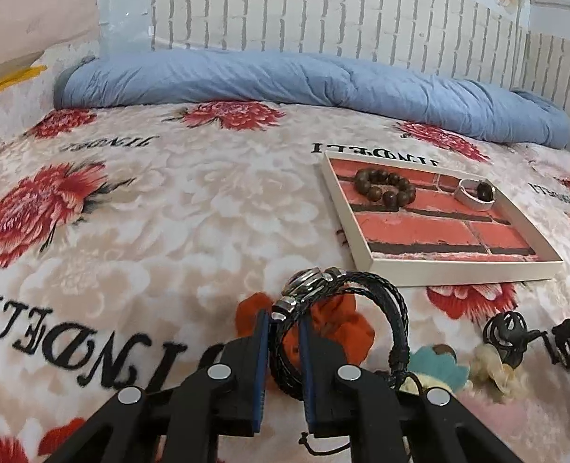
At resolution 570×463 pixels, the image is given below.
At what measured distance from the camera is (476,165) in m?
0.538

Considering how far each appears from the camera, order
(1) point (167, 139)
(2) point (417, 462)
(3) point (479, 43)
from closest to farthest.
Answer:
(2) point (417, 462) < (1) point (167, 139) < (3) point (479, 43)

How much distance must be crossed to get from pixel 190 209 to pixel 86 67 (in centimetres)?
89.9

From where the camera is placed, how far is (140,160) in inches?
16.89

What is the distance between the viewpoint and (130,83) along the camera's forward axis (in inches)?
28.18

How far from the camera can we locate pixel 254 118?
640 millimetres

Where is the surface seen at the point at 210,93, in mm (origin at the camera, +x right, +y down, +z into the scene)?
(-210, -396, 750)

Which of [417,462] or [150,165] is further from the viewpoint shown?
[150,165]

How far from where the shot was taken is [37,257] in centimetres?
23.4

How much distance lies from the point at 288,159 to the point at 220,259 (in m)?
0.252

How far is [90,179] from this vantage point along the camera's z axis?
37.0cm

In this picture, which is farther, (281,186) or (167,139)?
(167,139)

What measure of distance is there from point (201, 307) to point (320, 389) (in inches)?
6.67

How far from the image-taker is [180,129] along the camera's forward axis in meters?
0.566

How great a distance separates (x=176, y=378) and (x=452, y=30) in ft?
5.004

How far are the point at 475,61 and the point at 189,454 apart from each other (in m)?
1.598

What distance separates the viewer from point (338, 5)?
91.7 cm

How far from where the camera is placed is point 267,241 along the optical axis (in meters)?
0.291

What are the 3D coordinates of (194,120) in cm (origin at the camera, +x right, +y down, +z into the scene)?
(-20.7, -25.8, 61.5)

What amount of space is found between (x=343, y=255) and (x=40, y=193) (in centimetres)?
45.5

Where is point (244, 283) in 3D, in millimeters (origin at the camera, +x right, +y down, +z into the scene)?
(-35, 44, 245)

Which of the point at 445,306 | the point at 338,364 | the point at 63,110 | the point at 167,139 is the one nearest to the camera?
the point at 338,364
